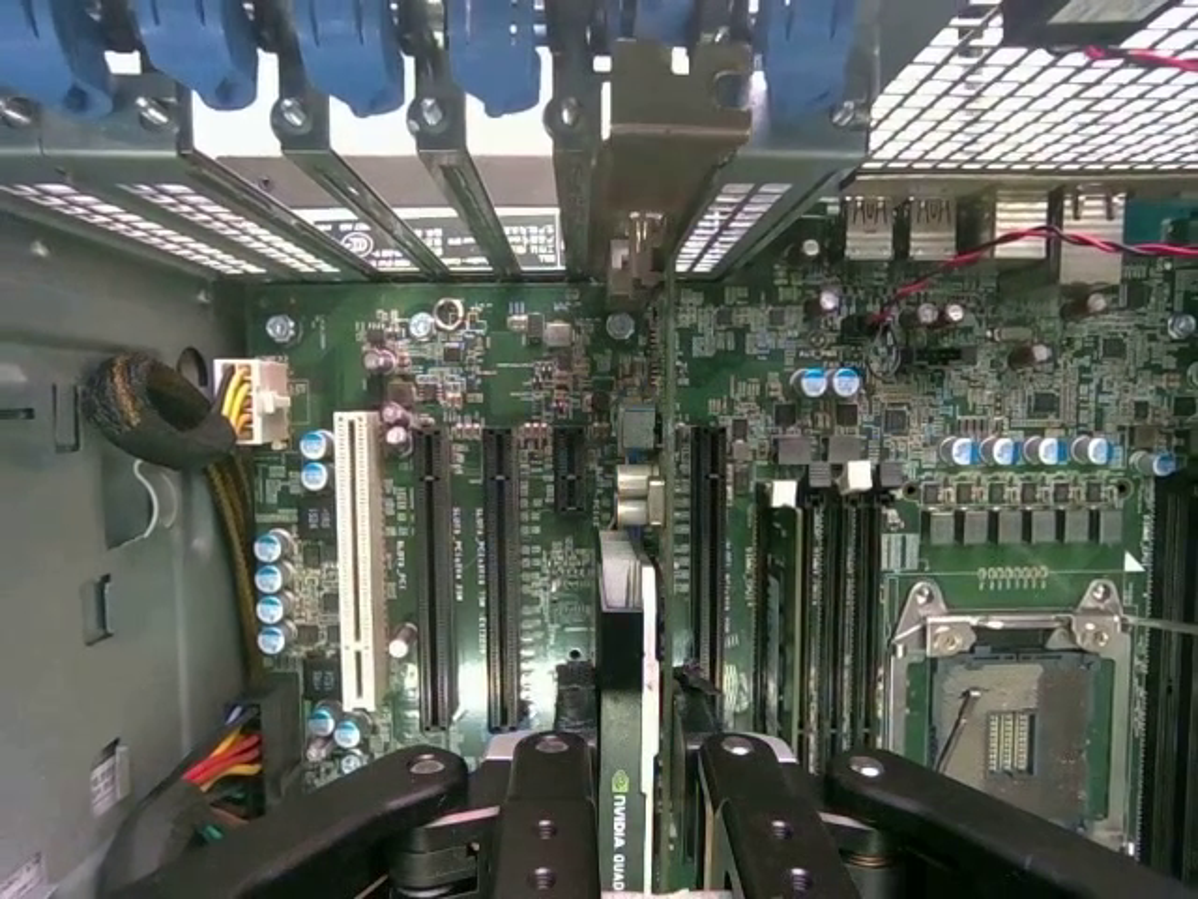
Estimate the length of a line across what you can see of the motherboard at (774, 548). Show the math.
True size ≈ 27.2 cm
Edge pixels: (260, 569), (1159, 534)
Size in the image = √((1159 − 260)² + (569 − 534)²) = 900 px
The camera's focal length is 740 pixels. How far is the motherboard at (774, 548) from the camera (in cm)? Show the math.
Distance from the camera = focal length × true size ÷ size in the image = 740 × 27.2 ÷ 900 = 22.4 cm
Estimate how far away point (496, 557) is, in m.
0.22
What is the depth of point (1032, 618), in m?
0.22
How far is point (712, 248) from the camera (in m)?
0.18
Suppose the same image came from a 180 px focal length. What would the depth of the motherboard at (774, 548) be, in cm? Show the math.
Distance from the camera = focal length × true size ÷ size in the image = 180 × 27.2 ÷ 900 = 5.4 cm
